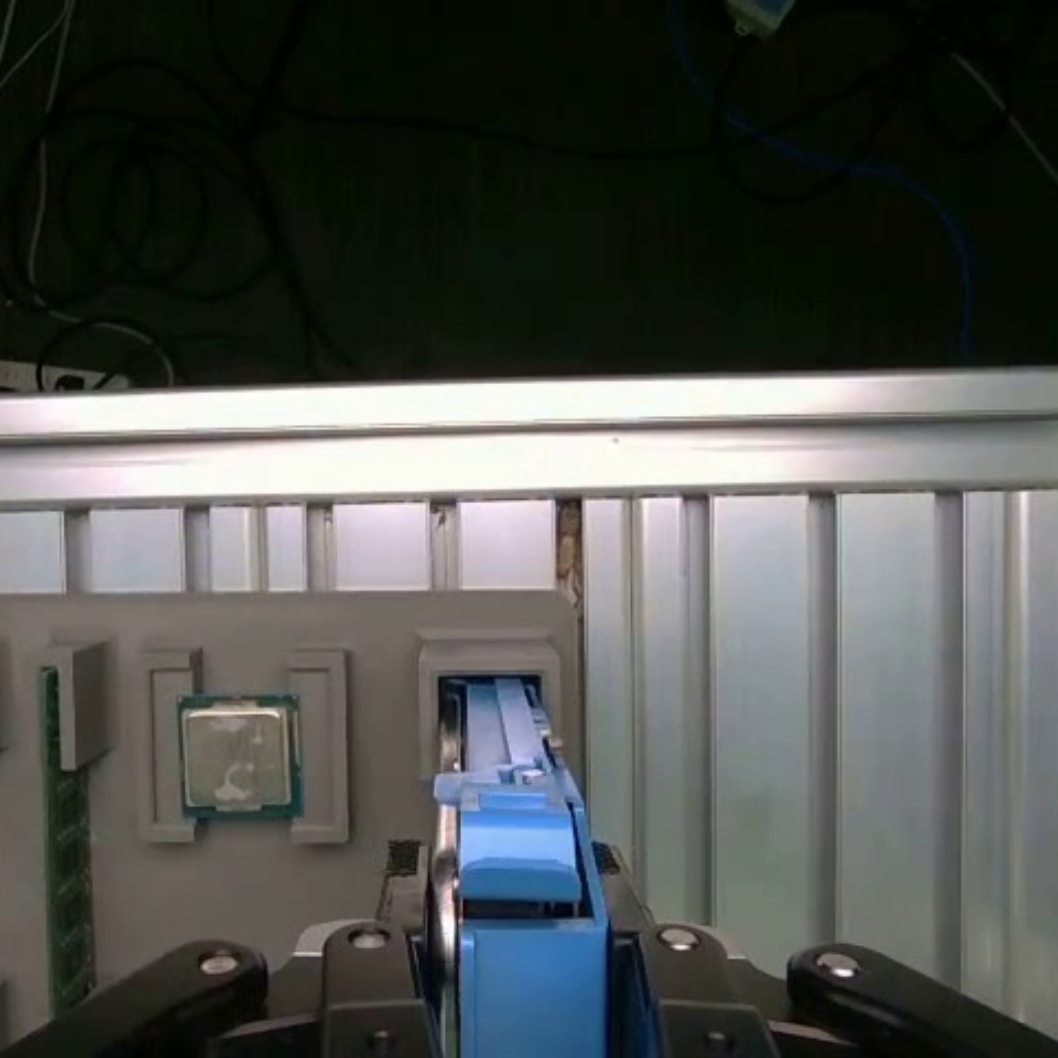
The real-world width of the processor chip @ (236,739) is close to 3.5 cm.
